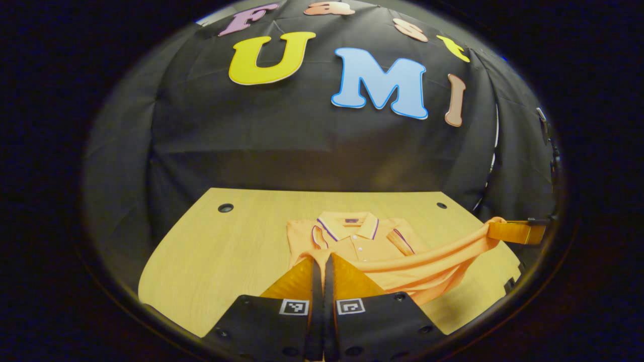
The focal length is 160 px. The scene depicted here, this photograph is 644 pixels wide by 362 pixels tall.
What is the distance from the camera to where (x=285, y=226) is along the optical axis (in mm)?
416

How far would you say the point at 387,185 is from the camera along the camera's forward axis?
2.060 ft

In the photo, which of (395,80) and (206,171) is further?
(206,171)

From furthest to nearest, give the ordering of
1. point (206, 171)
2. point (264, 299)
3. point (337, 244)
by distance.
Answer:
point (206, 171)
point (337, 244)
point (264, 299)

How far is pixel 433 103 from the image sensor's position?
0.453 metres

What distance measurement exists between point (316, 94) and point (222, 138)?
39.3 cm

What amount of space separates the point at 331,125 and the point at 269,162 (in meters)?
0.266

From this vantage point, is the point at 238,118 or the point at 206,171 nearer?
the point at 238,118

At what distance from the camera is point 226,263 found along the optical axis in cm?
26.5

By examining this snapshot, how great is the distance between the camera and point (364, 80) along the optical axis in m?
0.435

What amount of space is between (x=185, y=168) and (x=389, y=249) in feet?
2.885

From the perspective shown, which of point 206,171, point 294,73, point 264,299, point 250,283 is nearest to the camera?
point 264,299

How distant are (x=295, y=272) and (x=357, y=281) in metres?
0.049

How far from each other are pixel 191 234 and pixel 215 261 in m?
0.136

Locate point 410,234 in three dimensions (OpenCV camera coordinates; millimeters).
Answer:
(239, 152, 373)

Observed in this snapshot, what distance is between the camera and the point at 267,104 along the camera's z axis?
18.58 inches

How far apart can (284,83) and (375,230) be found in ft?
2.002

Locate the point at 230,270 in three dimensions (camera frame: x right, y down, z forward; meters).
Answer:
(-0.192, 0.201, 0.251)

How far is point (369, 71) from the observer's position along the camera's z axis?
41.5 cm

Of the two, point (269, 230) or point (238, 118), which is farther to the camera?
point (238, 118)

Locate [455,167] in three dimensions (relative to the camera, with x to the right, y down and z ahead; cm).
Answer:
(65.7, -10.0, 59.2)

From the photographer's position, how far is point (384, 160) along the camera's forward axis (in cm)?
57.5

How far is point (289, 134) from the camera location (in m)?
0.523
